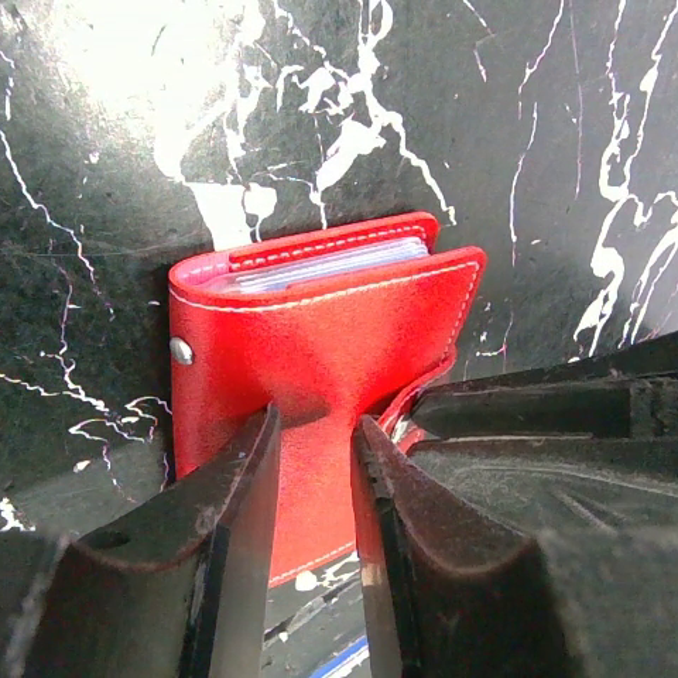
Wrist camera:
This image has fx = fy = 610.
Prompt: Work out how far the gripper fingertips are from the card holder seen at column 324, row 346. No need to be exact.
Response: 2 cm

